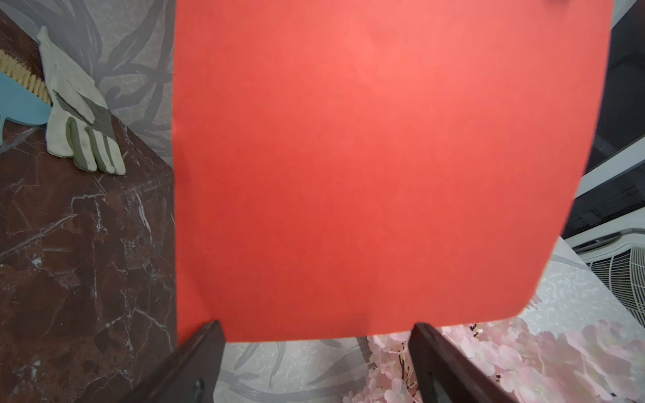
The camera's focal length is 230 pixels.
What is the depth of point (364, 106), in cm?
9.0
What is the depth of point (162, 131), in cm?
68.0
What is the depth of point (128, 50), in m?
0.506
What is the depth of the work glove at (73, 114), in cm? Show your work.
Real size ≈ 25.2 cm
Endpoints: (52, 43), (90, 171)
Apparent size = √((90 - 52)² + (171 - 43)²) = 134 px
Distance from the camera = focal length × real size / apparent size = 230 × 25.2 / 134 = 43.3 cm
